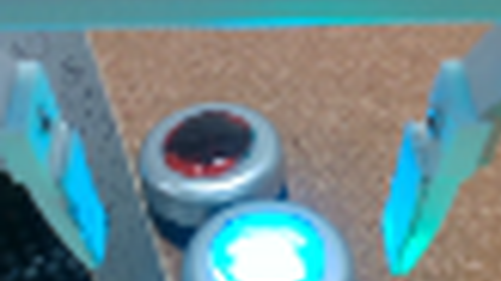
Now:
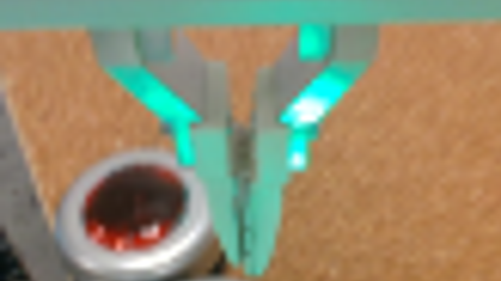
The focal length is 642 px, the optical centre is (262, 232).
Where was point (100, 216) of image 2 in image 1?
[177, 150]
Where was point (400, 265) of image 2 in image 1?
[446, 216]
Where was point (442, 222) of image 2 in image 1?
[489, 181]
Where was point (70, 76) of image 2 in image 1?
[155, 55]
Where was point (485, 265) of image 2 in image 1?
out of view
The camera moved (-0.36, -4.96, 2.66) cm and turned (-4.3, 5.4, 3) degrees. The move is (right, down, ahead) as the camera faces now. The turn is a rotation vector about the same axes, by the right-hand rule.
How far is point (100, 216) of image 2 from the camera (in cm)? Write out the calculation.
In image 1: (177, 150)
Lens distortion: small
Corrected for the turn = (177, 150) rotated by (4.3, -5.4, -3) degrees = (107, 105)
Disparity in y = 105 − 216 = -111 px
Pixels from centre = 105 − 232 = -127 px
Depth = (focal length × move down − pixels from centre × move ahead) / disparity = (642 × (-4.96) − (-127) × 2.66) / (-111) = (-3184.32 − (-337.82)) / (-111) = -2846.5 / (-111) = 25.6 cm
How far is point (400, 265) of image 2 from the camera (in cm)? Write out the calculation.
In image 1: (446, 216)
Lens distortion: small
Corrected for the turn = (446, 216) rotated by (4.3, -5.4, -3) degrees = (381, 161)
Disparity in y = 161 − 265 = -104 px
Pixels from centre = 161 − 232 = -71 px
Depth = (focal length × move down − pixels from centre × move ahead) / disparity = (642 × (-4.96) − (-71) × 2.66) / (-104) = (-3184.32 − (-188.86)) / (-104) = -2995.46 / (-104) = 28.8 cm
